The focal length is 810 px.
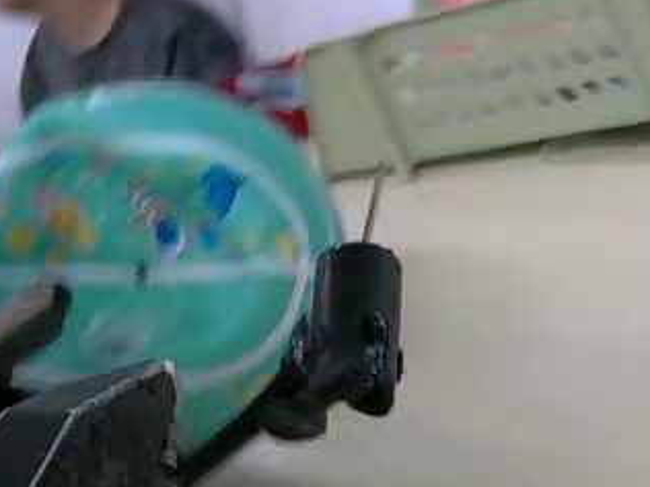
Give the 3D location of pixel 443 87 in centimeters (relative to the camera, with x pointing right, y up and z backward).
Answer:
(8.4, 11.0, -58.4)

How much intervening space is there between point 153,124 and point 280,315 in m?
0.097

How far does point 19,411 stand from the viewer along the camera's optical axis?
76 millimetres

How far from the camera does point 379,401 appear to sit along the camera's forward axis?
0.545 ft

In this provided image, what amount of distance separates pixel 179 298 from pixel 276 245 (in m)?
0.049

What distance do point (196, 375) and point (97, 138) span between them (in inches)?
4.23

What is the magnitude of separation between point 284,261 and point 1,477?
24.8cm

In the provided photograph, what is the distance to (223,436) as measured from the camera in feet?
0.702

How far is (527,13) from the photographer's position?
0.538 m

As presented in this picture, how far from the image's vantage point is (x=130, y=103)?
1.140 ft

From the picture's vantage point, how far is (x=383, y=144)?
2.034 ft

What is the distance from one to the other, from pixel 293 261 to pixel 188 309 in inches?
1.92

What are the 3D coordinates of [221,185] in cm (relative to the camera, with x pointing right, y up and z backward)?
(-4.0, 2.2, -32.0)

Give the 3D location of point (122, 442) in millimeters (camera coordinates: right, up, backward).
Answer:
(-21, -21, -83)

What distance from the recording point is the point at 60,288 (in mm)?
259

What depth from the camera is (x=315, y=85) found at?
0.616 meters

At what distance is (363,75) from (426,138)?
0.066 m

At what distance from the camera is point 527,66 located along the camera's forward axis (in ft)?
1.817
